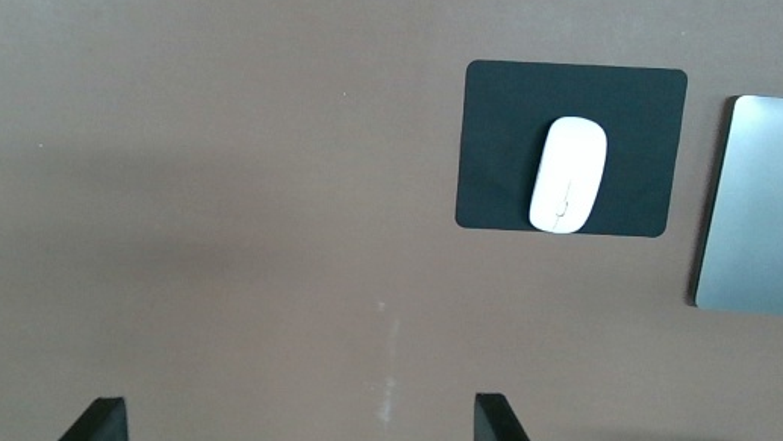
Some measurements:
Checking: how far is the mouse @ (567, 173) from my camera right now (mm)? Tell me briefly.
In camera coordinates, the mouse @ (567, 173) has a depth of 546mm.
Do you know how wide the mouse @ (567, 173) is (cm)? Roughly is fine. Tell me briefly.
Measured across, the mouse @ (567, 173) comes to 6cm.
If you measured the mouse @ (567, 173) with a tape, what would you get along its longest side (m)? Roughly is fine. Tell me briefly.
The physical length of the mouse @ (567, 173) comes to roughly 0.11m.
